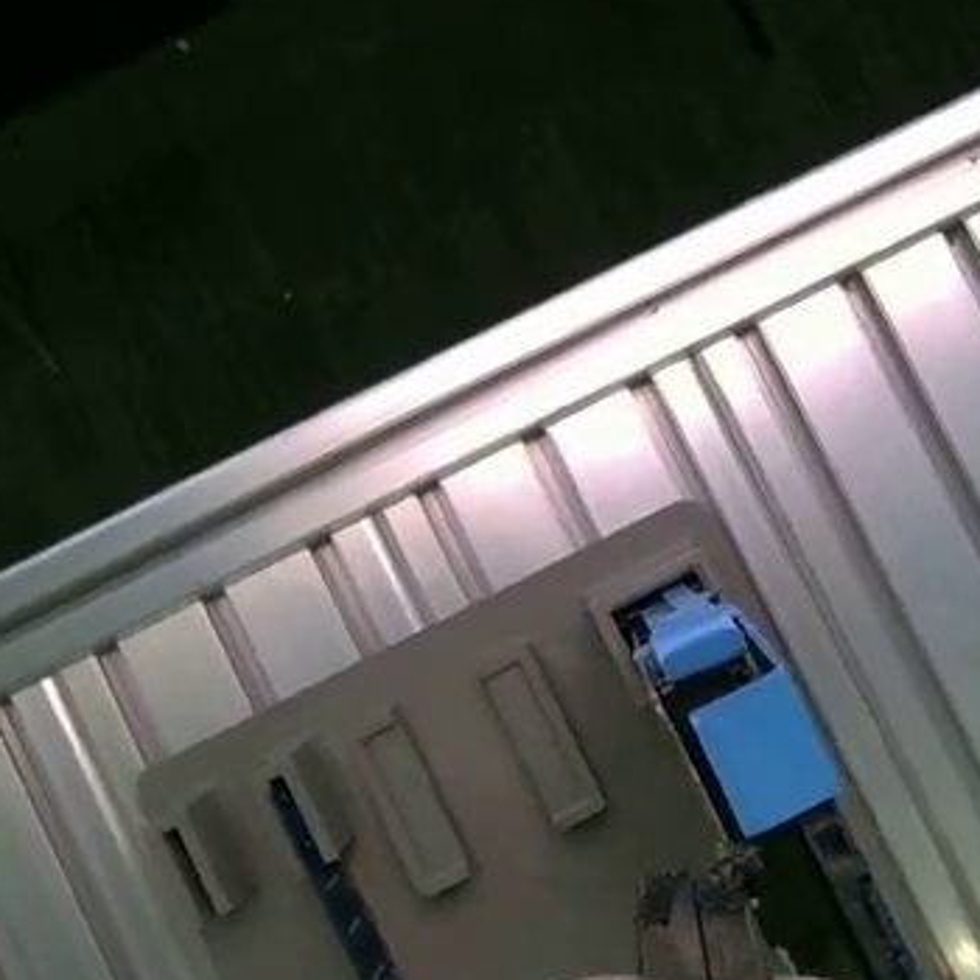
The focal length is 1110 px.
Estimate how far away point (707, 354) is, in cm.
36.8
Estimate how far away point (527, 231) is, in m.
1.14
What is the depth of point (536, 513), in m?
0.36
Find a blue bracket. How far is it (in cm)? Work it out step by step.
Position in the image: (774, 771)
Endpoints: (692, 729), (786, 673)
Size in pixels = sqrt((786 - 692)**2 + (729 - 673)**2) = 109 px
Real size ~ 2.1 cm
Depth = focal length * real size / size in pixels = 1110 * 2.1 / 109 = 21.4 cm
